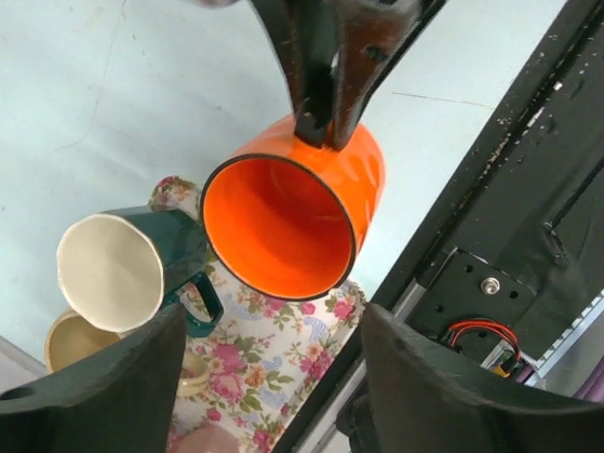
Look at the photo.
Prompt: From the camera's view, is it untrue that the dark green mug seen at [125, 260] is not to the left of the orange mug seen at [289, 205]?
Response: yes

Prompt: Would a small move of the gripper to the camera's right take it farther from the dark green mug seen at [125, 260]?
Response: yes

